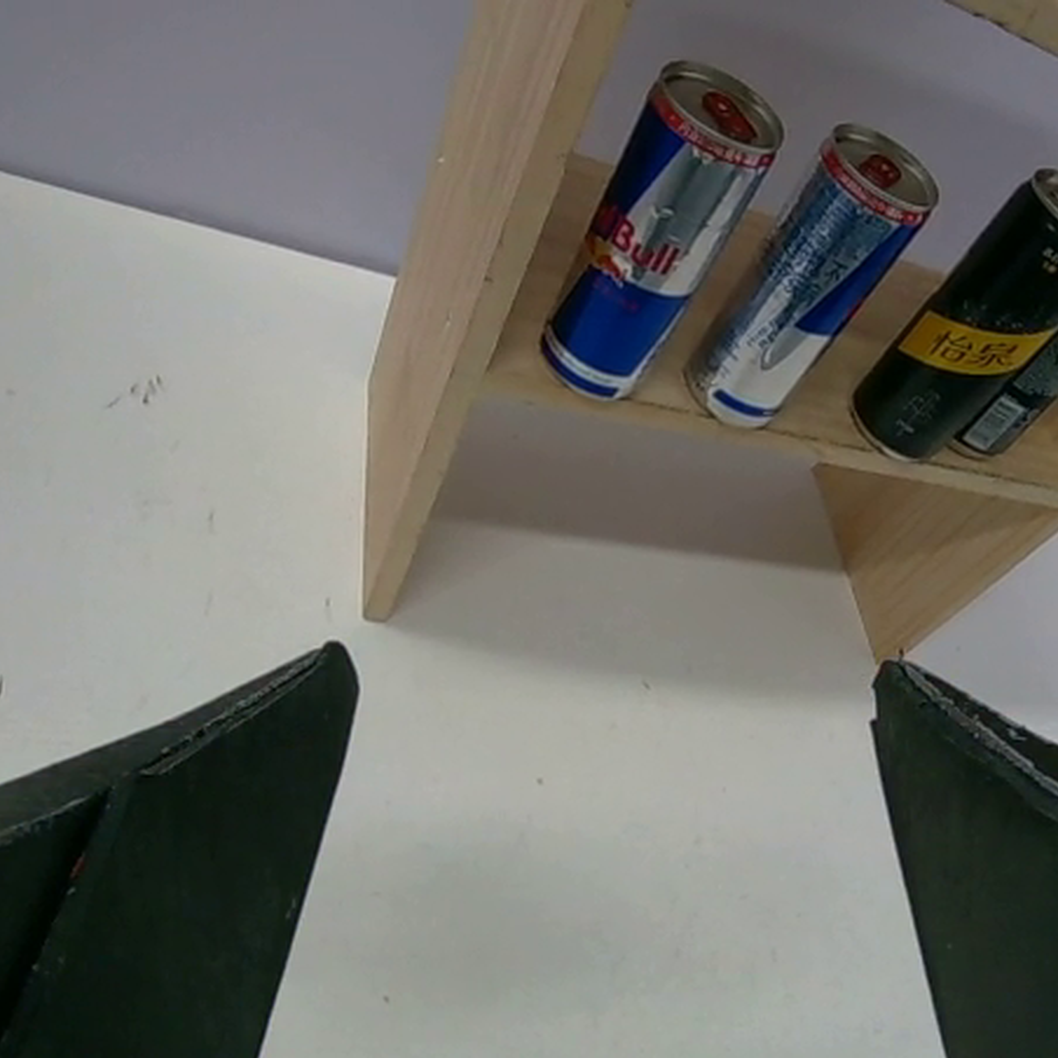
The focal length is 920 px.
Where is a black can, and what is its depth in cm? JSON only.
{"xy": [1054, 246], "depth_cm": 38.7}
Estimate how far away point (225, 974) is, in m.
0.107
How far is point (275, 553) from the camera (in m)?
0.547
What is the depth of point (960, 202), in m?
0.731
